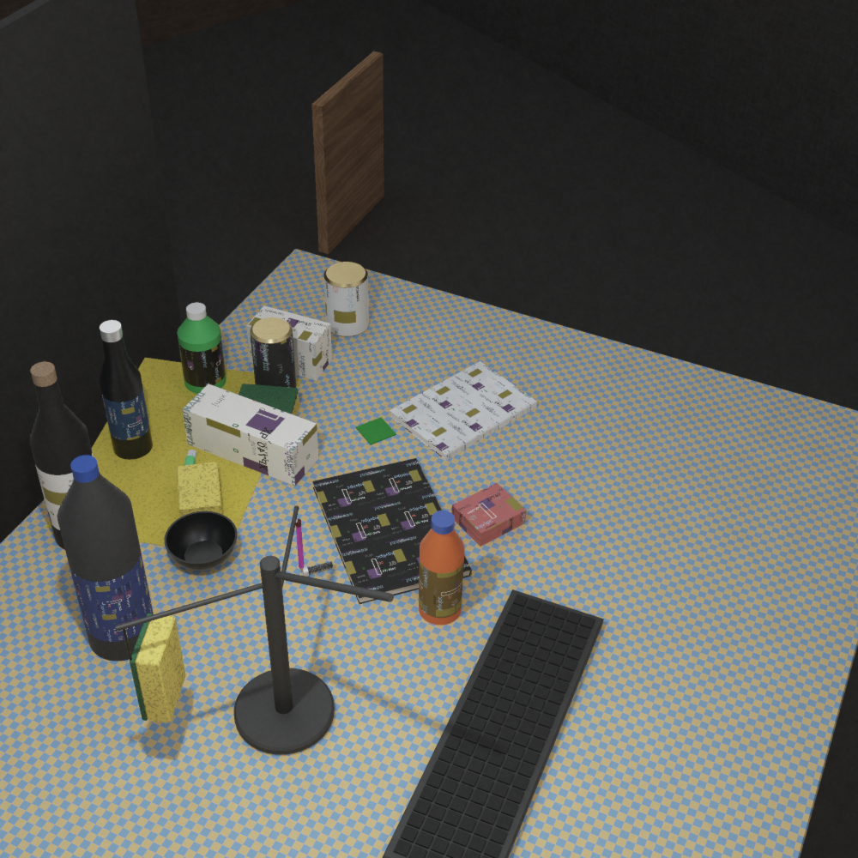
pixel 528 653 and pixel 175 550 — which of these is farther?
pixel 175 550

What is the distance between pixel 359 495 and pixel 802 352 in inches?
73.97

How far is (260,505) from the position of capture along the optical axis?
184.9 centimetres

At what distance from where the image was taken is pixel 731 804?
58.72 inches

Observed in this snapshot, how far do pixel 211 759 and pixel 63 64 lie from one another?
3.875 feet

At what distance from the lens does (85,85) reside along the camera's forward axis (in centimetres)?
212.7

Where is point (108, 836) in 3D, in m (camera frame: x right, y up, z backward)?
(-0.369, -0.470, -1.446)

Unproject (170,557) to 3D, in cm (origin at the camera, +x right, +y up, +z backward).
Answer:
(-36.5, -18.1, -177.0)

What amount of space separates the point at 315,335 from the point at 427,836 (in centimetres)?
87.7

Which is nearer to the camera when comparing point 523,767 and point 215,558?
point 523,767

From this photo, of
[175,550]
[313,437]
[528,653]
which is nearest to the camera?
[528,653]

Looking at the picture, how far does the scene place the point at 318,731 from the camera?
154.1 centimetres

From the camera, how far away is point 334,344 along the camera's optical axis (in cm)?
214.0

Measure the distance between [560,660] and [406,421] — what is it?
0.511m

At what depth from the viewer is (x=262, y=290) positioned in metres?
2.254

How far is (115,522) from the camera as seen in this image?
148.7 centimetres

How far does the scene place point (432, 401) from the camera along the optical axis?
2014 mm
